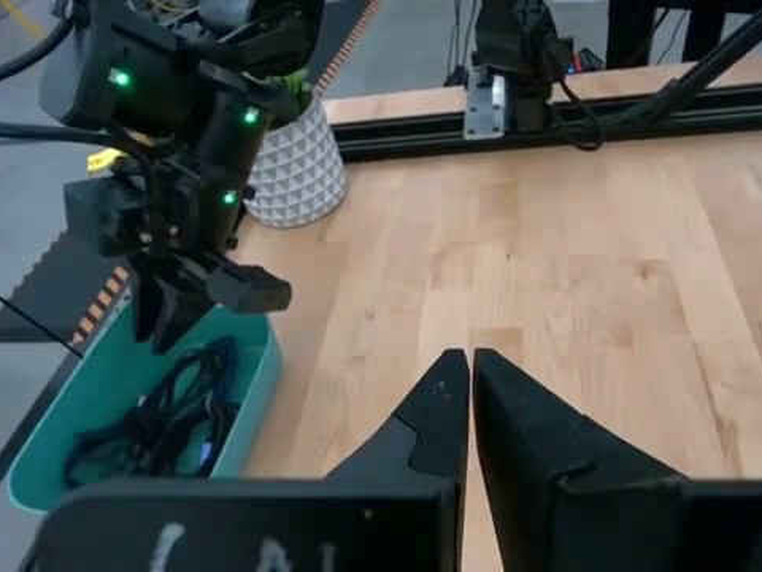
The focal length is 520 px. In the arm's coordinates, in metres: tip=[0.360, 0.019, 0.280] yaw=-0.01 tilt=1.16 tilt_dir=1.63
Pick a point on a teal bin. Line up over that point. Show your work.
Teal bin: at (118, 374)
Going straight down, the gripper lands: below the image
Offset right in the image ≈ -0.312 m
Offset up in the image ≈ 0.203 m
Image right, in the arm's axes = (cos(yaw), sin(yaw)) = (cos(-0.01), sin(-0.01)) = (1.000, -0.010)
Image up, in the arm's axes = (-sin(yaw), cos(yaw)) = (0.010, 1.000)
Move = offset right × image right + offset up × image up = -0.312 × (1.000, -0.010) + 0.203 × (0.010, 1.000) = (-0.310, 0.206) m
Goal = tip + move = (0.360, 0.019) + (-0.310, 0.206) = (0.050, 0.225) m
Distance to move = √((-0.310)² + 0.206²) = 0.372 m
Lined up already (within 0.02 m)? 0.372 ≥ 0.02, so no
